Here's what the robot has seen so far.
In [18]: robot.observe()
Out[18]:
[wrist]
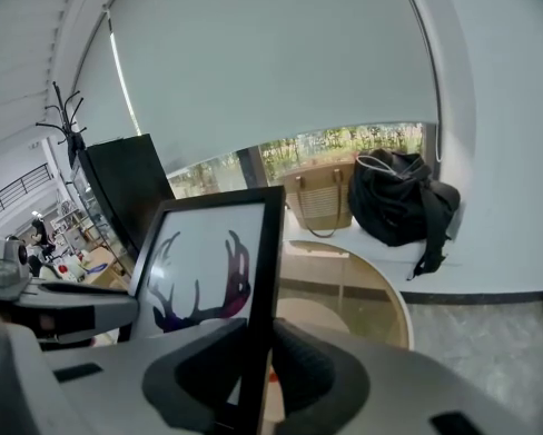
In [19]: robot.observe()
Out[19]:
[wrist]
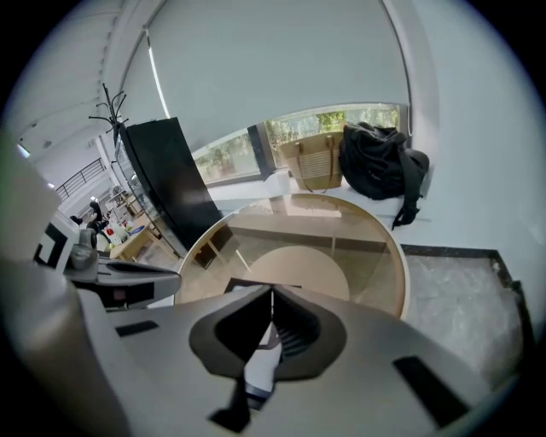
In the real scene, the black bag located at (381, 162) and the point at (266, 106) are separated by 64.0 centimeters, point to point.
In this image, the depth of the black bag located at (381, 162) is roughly 37.0 centimeters.
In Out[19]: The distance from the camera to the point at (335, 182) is 60.8 centimeters.
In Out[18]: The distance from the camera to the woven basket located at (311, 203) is 67.7 centimeters.
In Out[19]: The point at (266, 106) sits 59.1 centimeters from the camera.
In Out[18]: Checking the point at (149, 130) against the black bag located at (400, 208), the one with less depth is the black bag located at (400, 208).
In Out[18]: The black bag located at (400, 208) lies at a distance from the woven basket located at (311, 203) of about 32.7 centimeters.
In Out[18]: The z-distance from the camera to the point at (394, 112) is 50.4 centimeters.
